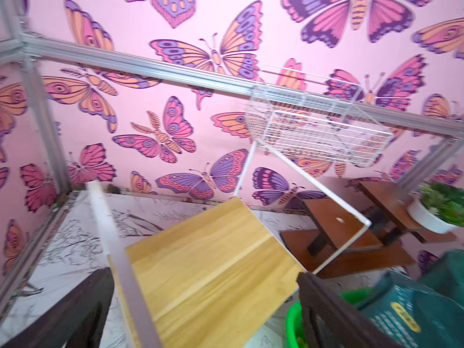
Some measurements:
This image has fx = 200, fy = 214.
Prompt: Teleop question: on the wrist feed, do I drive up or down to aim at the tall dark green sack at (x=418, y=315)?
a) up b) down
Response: b)

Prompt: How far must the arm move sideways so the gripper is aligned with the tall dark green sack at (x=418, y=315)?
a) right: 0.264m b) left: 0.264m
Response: a)

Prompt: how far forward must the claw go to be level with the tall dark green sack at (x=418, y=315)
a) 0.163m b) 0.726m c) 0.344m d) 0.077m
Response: d)

